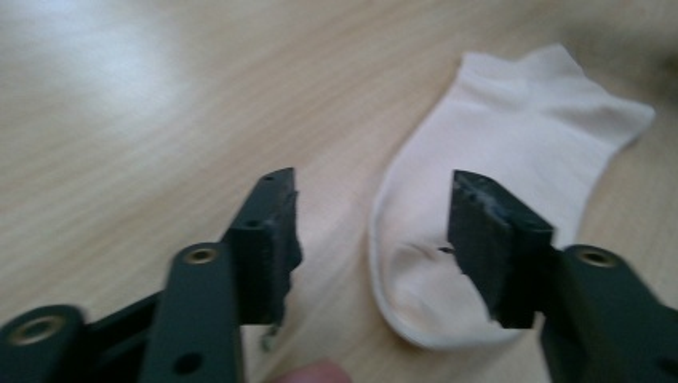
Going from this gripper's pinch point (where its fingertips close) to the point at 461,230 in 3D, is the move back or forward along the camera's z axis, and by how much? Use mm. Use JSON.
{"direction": "back", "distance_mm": 22}

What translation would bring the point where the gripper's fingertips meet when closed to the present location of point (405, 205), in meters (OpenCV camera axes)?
(0.017, -0.002, 0.028)

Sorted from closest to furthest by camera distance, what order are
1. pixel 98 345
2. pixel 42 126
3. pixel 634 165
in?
1. pixel 98 345
2. pixel 42 126
3. pixel 634 165

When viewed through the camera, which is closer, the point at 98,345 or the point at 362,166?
the point at 98,345

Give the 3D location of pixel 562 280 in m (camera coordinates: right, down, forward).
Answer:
(0.041, 0.016, 0.064)

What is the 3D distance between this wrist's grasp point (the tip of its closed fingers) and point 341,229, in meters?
0.021

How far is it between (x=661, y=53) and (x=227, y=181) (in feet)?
0.985

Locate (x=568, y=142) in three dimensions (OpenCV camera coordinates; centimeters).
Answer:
(11.4, -2.4, 17.1)

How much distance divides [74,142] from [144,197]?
4.2 centimetres

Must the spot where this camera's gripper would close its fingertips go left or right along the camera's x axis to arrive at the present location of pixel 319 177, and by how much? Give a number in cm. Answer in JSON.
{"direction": "left", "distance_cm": 1.8}

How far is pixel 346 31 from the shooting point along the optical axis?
0.208 metres

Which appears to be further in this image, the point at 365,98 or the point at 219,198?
the point at 365,98

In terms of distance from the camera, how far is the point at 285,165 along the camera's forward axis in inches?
5.74

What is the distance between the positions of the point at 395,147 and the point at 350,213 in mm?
42

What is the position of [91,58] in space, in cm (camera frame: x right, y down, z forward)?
(-12.1, -6.6, 16.9)

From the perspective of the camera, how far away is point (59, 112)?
147 millimetres

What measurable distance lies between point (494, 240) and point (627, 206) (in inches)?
4.91

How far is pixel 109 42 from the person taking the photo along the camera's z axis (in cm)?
17.7

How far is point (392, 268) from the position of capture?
12.5 cm

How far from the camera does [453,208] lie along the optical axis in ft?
0.319

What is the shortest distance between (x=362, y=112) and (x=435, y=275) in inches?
3.36

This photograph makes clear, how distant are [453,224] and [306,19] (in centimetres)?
16.9

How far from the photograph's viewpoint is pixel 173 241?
12.1 centimetres

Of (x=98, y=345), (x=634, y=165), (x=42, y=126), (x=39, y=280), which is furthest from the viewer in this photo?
(x=634, y=165)

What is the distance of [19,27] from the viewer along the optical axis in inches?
6.89

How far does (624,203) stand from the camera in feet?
0.512

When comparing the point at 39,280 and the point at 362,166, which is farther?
the point at 362,166
